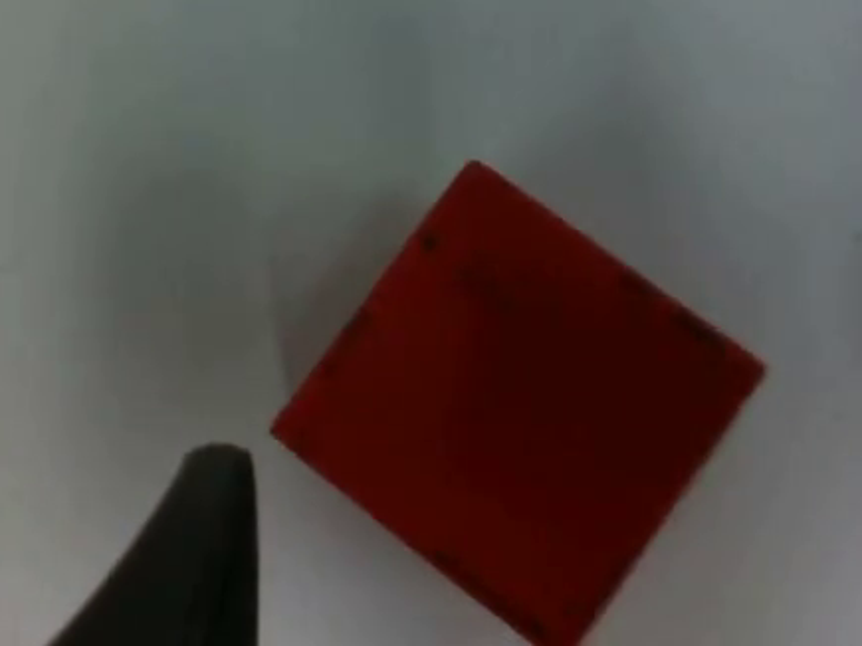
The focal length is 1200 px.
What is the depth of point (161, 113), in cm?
22.5
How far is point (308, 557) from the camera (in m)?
0.21
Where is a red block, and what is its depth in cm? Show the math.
Pixel: (518, 403)
Edge pixels: (368, 300), (665, 515)
Span in pixels = √((665 − 368)² + (515 − 300)²) = 367 px
True span ≈ 4.7 cm
Distance = focal length × true span / span in pixels = 1200 × 4.7 / 367 = 15.4 cm
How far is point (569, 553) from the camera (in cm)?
15.7
